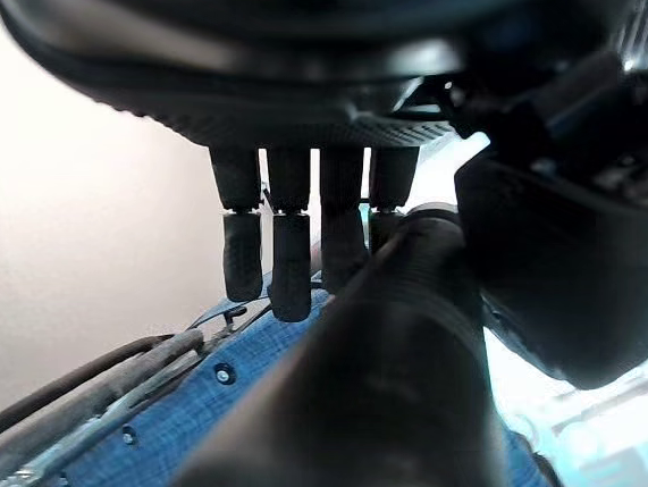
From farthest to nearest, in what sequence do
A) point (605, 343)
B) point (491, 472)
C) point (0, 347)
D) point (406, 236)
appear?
point (0, 347)
point (406, 236)
point (605, 343)
point (491, 472)

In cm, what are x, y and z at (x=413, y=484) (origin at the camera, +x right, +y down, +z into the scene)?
(0.9, 2.5, 3.5)

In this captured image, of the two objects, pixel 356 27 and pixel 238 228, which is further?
pixel 238 228

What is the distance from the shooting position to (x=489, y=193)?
0.07 metres

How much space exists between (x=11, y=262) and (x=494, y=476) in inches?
29.15

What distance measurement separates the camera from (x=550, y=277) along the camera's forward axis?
0.06 m

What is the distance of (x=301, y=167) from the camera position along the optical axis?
117 mm

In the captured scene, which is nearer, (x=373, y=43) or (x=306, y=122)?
(x=373, y=43)

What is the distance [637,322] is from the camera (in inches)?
2.27

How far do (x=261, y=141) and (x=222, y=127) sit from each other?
0.044ft

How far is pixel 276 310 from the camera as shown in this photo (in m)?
0.13

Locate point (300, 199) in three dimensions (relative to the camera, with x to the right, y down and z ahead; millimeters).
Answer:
(-9, -16, 128)

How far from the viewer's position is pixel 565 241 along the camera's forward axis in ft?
0.19

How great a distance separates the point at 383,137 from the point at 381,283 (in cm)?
4.5

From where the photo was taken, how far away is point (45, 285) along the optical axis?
0.60m

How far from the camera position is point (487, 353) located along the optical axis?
62mm

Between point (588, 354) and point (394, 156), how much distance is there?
8.3 cm

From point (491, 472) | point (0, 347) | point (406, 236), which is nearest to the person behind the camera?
point (491, 472)

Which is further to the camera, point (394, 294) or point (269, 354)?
point (269, 354)

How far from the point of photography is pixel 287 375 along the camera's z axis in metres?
0.05

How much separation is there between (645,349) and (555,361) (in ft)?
0.06

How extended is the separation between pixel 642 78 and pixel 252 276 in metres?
0.12

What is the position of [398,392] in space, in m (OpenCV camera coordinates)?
(0.010, 0.020, 0.045)
